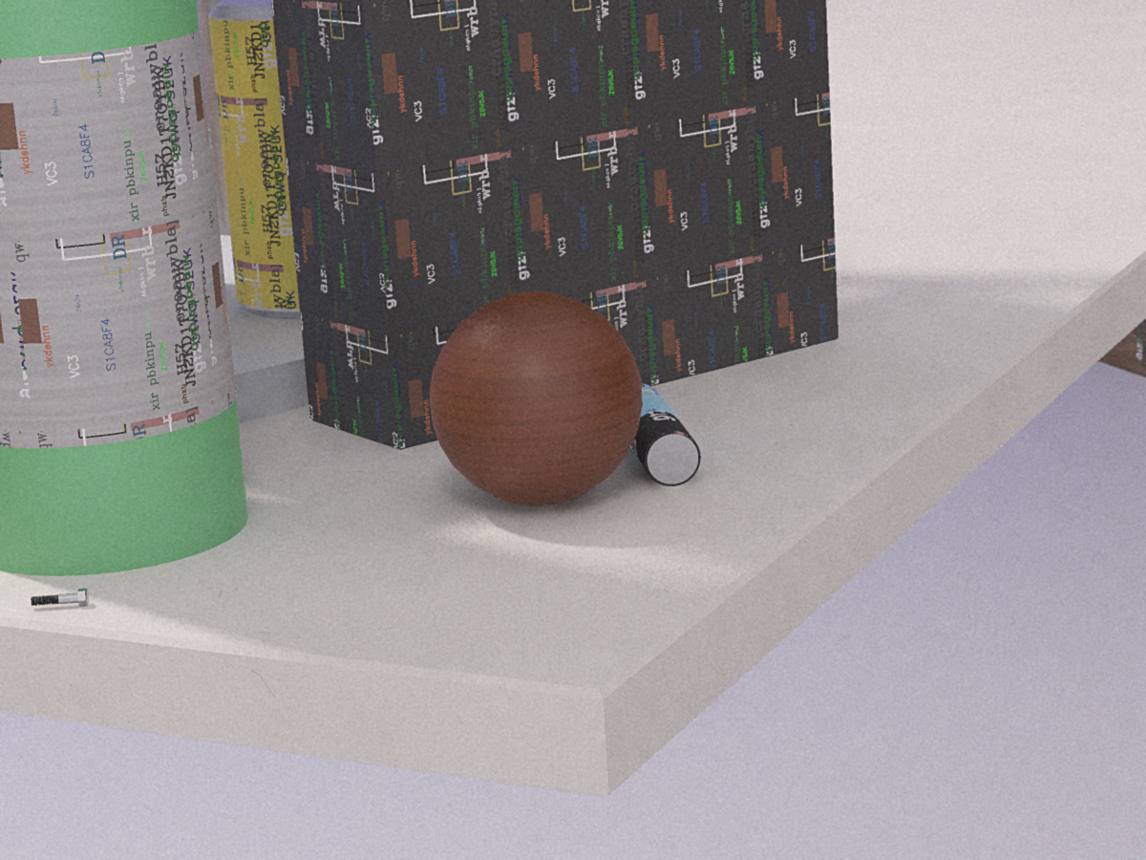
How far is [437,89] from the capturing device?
873 mm

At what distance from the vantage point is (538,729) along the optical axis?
2.196 feet

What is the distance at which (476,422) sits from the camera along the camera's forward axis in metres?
0.79

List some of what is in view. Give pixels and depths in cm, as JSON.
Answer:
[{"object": "ball", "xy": [536, 398], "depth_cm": 78.0}]

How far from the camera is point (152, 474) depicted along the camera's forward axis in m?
0.78

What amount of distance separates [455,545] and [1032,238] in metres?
0.47

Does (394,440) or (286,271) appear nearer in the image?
(394,440)

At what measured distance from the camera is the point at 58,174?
29.35 inches

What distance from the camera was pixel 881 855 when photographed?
2.55 meters

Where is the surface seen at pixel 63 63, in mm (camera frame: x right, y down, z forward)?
(-145, -104, 738)

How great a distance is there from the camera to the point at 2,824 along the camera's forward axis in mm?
2765

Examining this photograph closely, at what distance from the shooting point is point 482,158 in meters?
0.89

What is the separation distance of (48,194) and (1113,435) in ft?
10.92

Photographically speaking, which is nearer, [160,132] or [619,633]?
[619,633]

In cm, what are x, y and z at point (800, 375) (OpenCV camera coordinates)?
(8.4, -2.0, 95.6)

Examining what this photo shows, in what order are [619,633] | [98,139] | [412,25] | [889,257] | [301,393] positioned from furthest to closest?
[889,257] > [301,393] > [412,25] > [98,139] > [619,633]

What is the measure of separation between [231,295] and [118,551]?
0.30 meters

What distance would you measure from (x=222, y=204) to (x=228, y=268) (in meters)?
0.08
